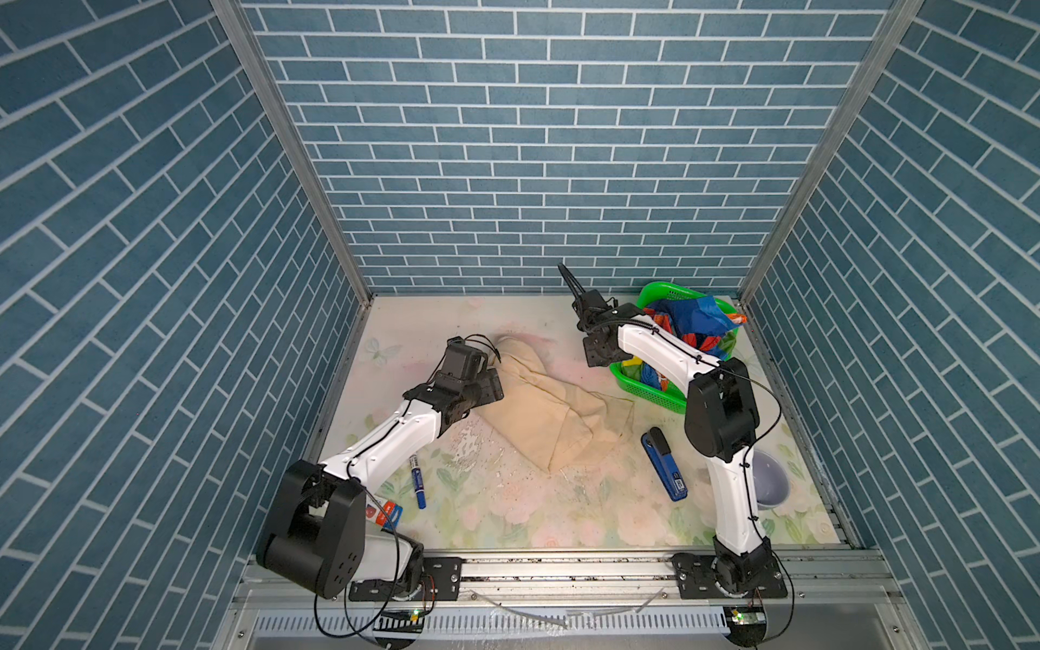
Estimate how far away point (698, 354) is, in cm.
60.9
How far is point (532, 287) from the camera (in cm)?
127.9
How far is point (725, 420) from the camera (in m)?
0.57
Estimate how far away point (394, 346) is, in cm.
111.4
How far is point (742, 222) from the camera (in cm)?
107.3
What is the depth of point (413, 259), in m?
1.18
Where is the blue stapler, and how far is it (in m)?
(657, 446), 0.880 m
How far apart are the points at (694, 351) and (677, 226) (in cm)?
58.5
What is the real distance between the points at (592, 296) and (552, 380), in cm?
25.1
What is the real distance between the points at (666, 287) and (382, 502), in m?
0.90
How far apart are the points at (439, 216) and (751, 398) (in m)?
0.85
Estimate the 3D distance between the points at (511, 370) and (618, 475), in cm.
34.0
